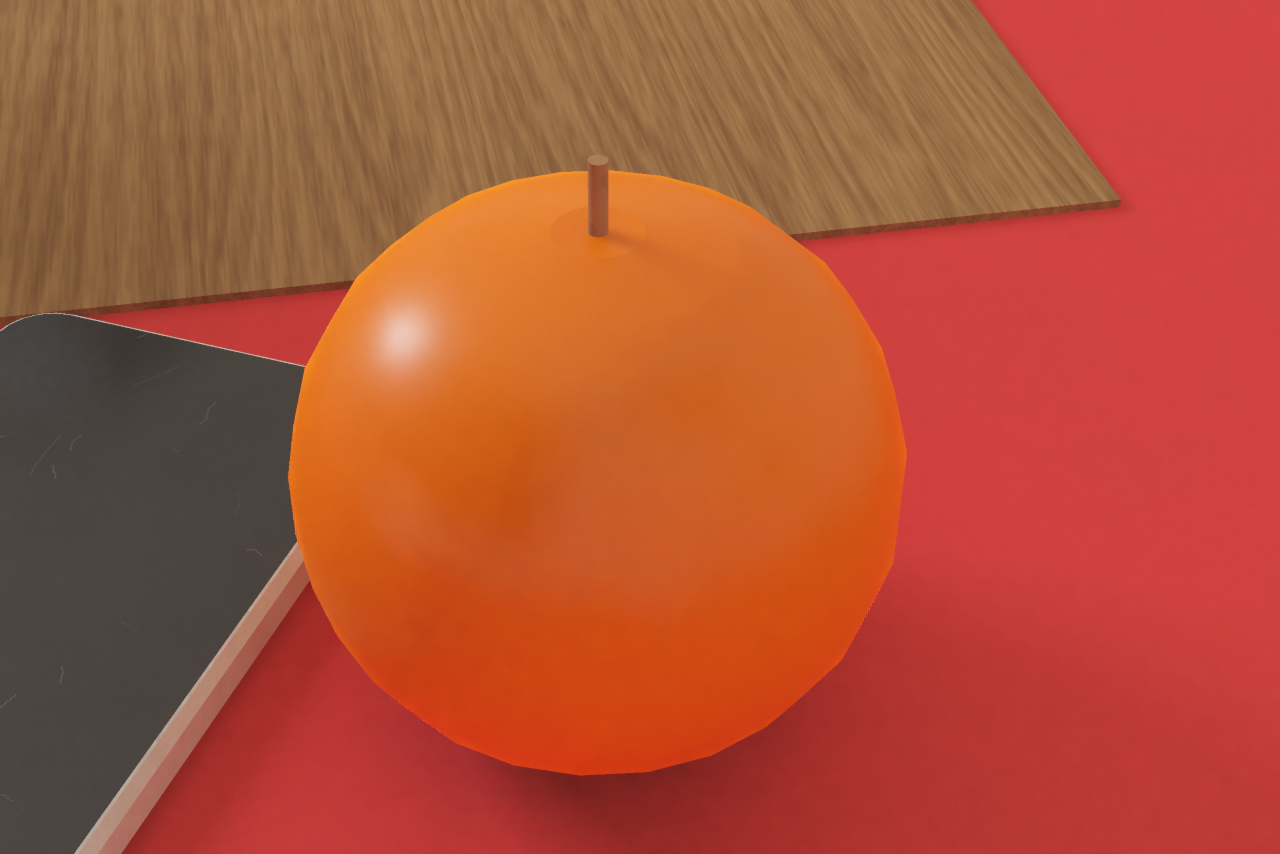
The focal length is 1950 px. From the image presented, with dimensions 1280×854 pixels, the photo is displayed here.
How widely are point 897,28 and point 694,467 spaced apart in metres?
0.245

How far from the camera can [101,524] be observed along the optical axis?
0.977 ft

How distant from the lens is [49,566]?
290 millimetres

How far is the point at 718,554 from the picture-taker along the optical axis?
22.6cm

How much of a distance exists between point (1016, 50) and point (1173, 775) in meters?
0.215

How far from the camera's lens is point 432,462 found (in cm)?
22.7

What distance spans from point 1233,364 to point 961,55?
0.385 ft

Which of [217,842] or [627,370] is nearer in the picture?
[627,370]

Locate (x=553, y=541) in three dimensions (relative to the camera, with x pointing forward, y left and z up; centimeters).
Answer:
(22.3, 1.0, -1.3)

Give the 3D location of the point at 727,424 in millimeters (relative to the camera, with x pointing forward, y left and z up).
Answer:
(226, -10, 0)

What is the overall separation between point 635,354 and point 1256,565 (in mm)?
129

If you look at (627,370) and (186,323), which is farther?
(186,323)

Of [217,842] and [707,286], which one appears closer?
[707,286]

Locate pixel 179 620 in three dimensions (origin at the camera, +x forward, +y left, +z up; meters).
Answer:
(0.282, 0.067, -0.028)

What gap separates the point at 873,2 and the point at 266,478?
21.4cm

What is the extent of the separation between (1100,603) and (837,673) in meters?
0.044

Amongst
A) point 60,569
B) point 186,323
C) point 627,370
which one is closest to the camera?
point 627,370

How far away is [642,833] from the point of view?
26.2 centimetres

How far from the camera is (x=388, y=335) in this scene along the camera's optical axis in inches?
9.30

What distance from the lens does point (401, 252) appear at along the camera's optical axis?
248 mm

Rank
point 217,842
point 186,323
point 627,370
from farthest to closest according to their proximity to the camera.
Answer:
point 186,323 → point 217,842 → point 627,370

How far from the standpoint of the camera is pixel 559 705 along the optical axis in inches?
9.18

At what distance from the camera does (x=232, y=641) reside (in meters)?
0.279
